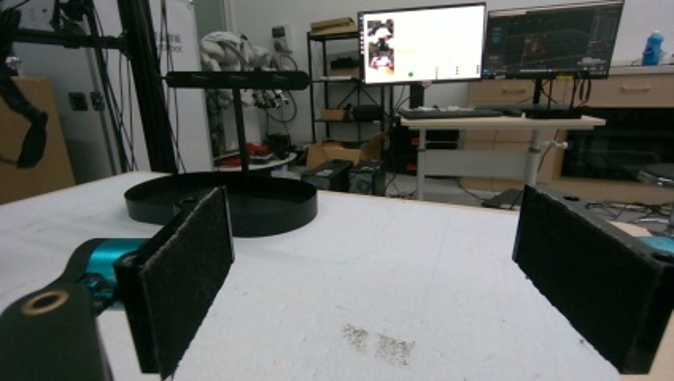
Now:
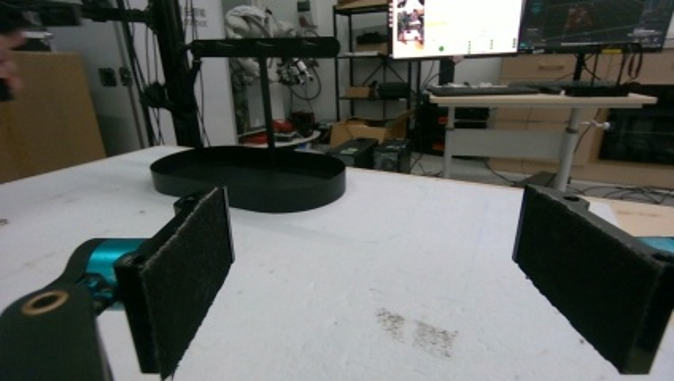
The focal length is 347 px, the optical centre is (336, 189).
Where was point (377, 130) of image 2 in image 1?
[352, 152]
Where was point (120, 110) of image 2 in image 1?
[91, 134]
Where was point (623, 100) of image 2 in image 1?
[577, 122]
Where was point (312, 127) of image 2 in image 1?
[288, 150]
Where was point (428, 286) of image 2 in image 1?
[391, 302]
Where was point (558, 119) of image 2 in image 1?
[522, 140]
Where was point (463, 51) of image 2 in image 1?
[431, 77]
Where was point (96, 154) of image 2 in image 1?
[64, 181]
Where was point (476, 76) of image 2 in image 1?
[444, 100]
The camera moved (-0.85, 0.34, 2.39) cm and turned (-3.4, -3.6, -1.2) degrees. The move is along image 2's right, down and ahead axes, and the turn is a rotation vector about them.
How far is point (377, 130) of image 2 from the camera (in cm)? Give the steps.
Same point in image 1: (352, 152)
Lens distortion: small
Without the rotation = (352, 152) rotated by (3.4, 3.6, 1.2) degrees = (375, 131)
Shift in x = 375 − 377 = -2 px, too small to triangulate
Estimated depth ≈ 267.3 cm
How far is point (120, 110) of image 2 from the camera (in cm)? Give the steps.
Same point in image 1: (91, 134)
Lens distortion: small
Without the rotation = (91, 134) rotated by (3.4, 3.6, 1.2) degrees = (121, 111)
Shift in x = 121 − 120 = 1 px, too small to triangulate
Estimated depth ≈ 189.8 cm
